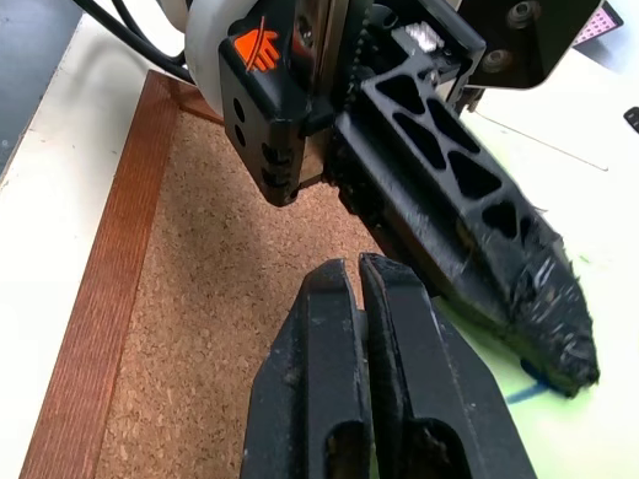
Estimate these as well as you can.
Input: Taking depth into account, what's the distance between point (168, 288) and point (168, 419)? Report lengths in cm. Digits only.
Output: 4.4
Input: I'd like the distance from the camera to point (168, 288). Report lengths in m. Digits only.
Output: 0.168
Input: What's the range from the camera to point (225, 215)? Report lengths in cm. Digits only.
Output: 19.7
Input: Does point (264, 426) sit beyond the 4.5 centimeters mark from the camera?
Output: Yes.
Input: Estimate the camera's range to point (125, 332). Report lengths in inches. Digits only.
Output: 6.0
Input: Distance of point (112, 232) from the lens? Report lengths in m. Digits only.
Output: 0.166
